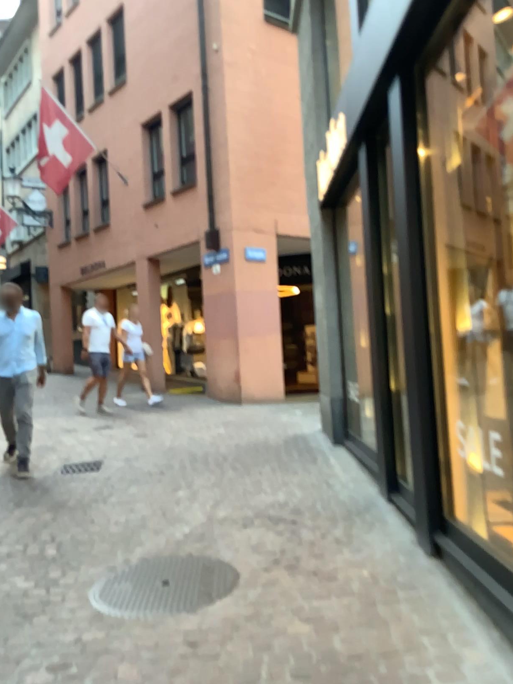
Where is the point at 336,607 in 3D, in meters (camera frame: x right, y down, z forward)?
(0.33, 1.11, 2.83)

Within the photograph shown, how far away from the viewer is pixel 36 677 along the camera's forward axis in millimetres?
2431

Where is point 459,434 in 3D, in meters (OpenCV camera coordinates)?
(0.87, 0.39, 2.90)

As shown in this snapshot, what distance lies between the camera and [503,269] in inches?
138

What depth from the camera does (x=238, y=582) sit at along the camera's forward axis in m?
3.17

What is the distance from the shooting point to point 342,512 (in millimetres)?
4124

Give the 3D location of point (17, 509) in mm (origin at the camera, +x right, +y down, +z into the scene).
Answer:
(-1636, 1145, 4608)

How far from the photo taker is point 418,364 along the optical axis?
134 inches

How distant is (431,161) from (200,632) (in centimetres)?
246

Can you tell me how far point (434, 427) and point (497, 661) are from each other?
1.20 m

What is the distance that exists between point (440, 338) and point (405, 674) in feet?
4.87

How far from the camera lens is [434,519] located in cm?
332

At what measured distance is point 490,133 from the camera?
137 inches

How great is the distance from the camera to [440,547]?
315cm

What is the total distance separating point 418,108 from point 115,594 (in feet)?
9.14

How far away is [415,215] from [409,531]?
1688 mm

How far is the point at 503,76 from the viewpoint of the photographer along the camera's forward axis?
347 centimetres

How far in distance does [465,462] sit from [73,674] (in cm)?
175
